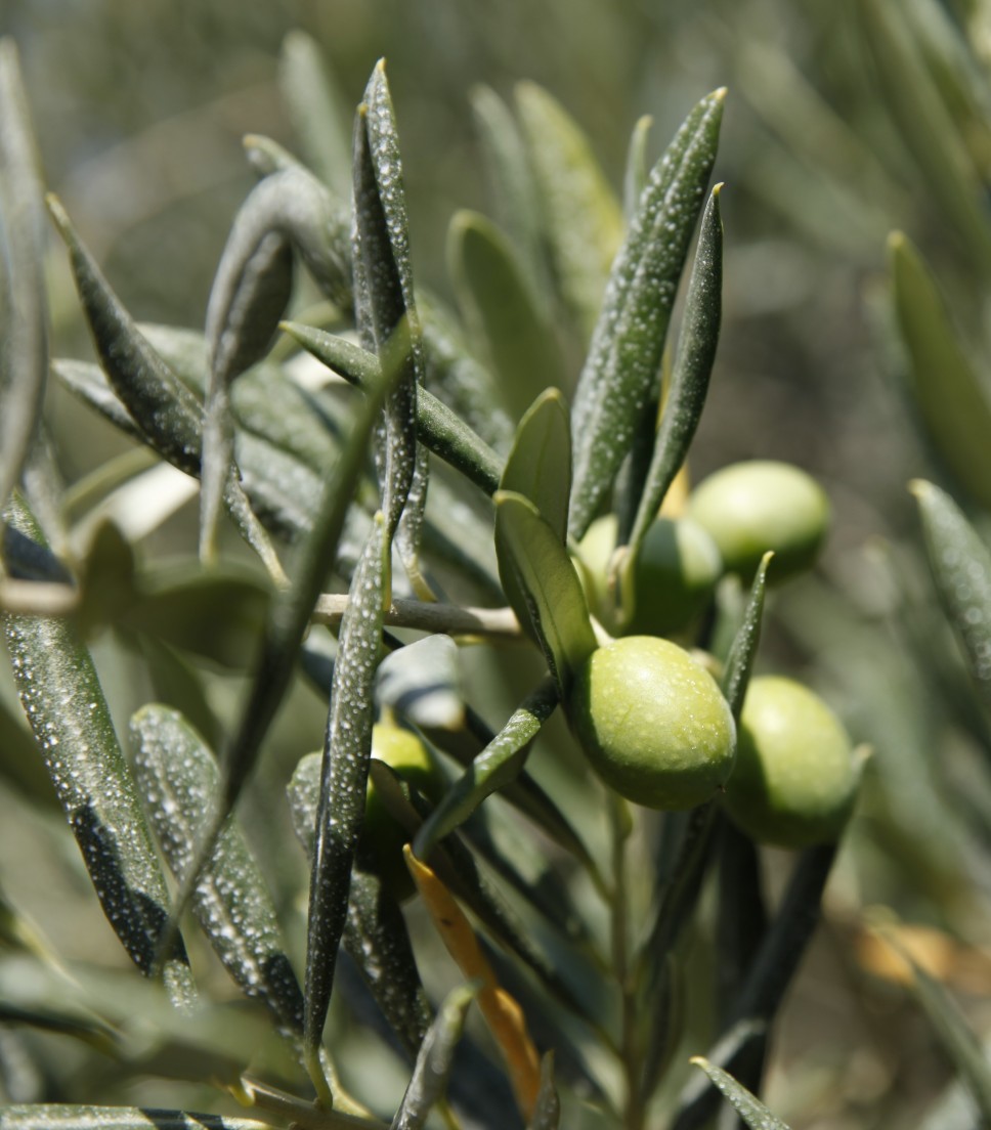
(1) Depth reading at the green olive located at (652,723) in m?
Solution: ~0.177 metres
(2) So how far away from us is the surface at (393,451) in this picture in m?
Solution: ~0.177 metres
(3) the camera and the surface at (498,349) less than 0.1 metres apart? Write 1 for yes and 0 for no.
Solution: 0
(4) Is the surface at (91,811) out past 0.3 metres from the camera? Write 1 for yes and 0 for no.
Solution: 0
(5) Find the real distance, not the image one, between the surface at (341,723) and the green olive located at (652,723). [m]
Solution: ~0.031 metres
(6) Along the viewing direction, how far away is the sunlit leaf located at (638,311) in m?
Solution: ~0.198 metres
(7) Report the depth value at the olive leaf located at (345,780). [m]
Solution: ~0.171 metres
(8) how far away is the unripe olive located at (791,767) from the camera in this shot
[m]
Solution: ~0.207 metres
